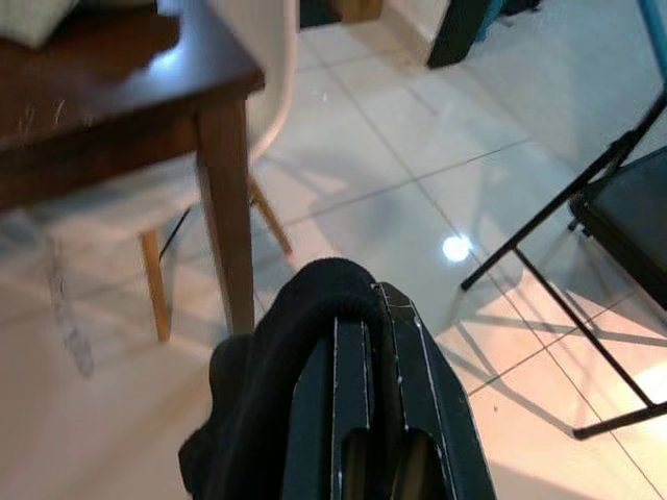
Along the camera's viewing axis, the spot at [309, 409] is 7 cm out.
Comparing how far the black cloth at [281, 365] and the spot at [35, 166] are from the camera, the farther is the spot at [35, 166].
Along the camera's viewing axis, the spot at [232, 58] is 36 cm out.
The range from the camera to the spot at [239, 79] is 35 cm.
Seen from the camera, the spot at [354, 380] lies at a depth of 7 cm.
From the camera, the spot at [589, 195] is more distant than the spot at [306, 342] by 75 cm.
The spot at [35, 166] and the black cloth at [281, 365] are 31 cm apart.
